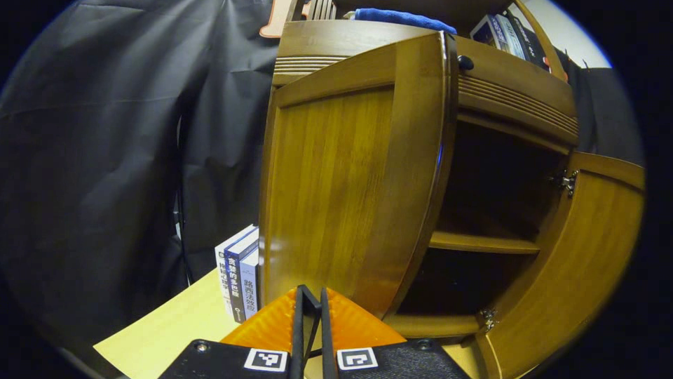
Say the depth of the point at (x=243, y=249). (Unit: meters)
The point at (x=243, y=249) sits about 0.399m away.
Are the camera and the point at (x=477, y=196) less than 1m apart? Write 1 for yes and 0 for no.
1
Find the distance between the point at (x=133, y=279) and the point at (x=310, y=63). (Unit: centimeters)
About 85.8cm.
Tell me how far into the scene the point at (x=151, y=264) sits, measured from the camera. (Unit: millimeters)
534mm or so.
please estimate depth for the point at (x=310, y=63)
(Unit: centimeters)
Depth: 27.2cm.
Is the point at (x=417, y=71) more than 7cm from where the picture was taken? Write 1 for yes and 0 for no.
1
